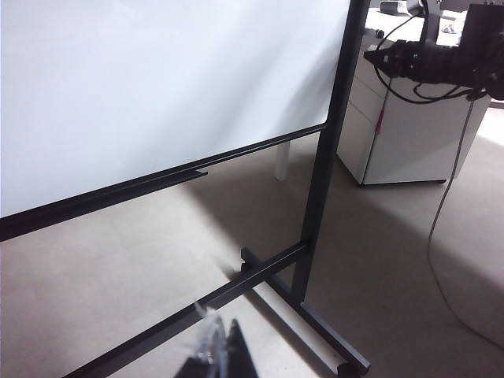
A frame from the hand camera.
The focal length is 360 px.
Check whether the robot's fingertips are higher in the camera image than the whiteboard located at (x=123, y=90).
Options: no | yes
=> no
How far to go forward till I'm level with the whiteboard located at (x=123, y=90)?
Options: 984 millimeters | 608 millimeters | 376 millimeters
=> 376 millimeters
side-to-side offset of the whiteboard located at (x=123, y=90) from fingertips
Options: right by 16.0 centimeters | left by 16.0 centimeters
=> left by 16.0 centimeters
